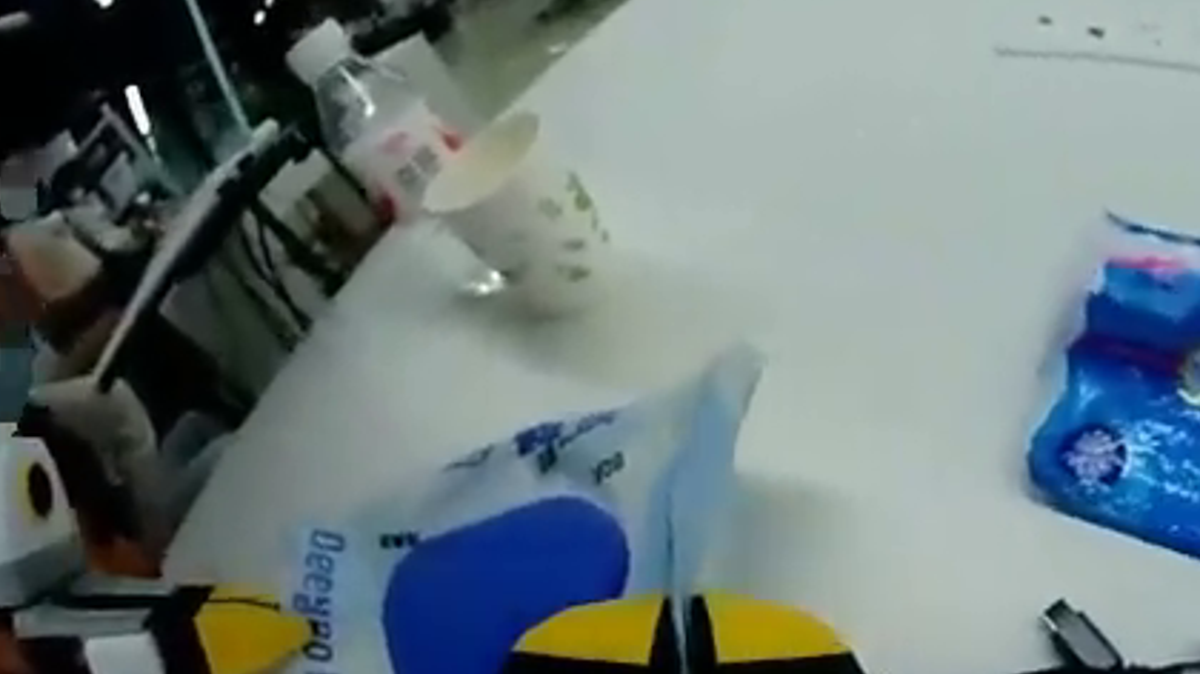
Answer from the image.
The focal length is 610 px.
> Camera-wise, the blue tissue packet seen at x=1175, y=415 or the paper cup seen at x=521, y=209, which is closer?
Between the blue tissue packet seen at x=1175, y=415 and the paper cup seen at x=521, y=209, the lens is nearest to the blue tissue packet.
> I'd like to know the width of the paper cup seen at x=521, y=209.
The width of the paper cup seen at x=521, y=209 is 54mm.
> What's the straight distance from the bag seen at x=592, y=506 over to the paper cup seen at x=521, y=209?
The distance separating the bag seen at x=592, y=506 and the paper cup seen at x=521, y=209 is roughly 132mm.
